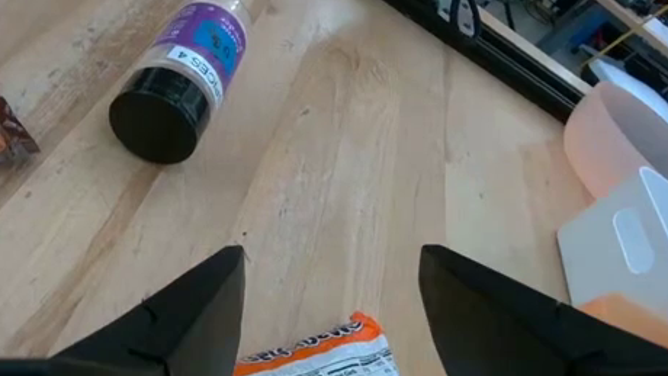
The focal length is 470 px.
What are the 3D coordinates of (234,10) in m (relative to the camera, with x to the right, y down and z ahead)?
(-0.060, -0.106, 0.274)

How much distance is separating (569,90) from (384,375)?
534 millimetres

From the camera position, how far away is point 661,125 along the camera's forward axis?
1.829 feet

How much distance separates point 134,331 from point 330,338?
153mm

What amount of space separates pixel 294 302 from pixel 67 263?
108 mm

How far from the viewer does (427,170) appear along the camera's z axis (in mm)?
376

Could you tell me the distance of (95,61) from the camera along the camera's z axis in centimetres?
25.1

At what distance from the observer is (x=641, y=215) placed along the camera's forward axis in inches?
13.79

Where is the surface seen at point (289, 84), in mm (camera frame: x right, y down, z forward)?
(-33, -75, 340)

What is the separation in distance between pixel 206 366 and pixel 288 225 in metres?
0.19

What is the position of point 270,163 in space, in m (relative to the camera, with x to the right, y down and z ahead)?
(-0.039, -0.015, 0.284)

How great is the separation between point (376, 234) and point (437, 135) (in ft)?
0.49

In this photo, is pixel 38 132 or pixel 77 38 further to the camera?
pixel 77 38

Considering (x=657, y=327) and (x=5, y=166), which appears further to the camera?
(x=657, y=327)

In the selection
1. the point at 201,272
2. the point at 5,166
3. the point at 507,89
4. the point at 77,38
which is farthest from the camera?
the point at 507,89

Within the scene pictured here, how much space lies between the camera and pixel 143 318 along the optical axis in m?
0.07

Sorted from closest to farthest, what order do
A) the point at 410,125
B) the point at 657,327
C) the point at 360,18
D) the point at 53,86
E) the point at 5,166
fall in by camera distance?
the point at 5,166
the point at 53,86
the point at 657,327
the point at 410,125
the point at 360,18

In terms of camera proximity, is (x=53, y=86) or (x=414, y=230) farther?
(x=414, y=230)

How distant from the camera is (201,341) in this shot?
70 mm

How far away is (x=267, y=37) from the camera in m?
0.36

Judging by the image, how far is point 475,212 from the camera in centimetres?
37.7

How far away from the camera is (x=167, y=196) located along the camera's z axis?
0.23m

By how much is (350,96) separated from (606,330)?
1.054 ft
